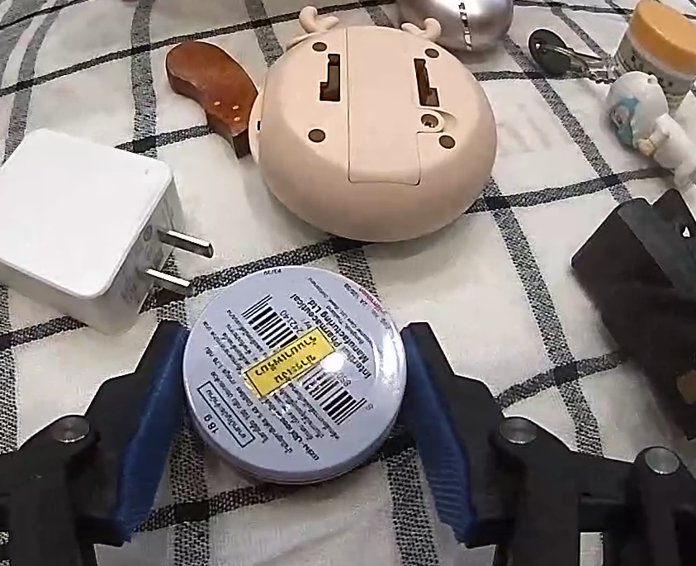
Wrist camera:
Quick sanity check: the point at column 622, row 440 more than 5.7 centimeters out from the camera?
Yes.
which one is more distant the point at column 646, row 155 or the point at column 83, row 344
point at column 646, row 155
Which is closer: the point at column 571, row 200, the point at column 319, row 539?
point at column 319, row 539
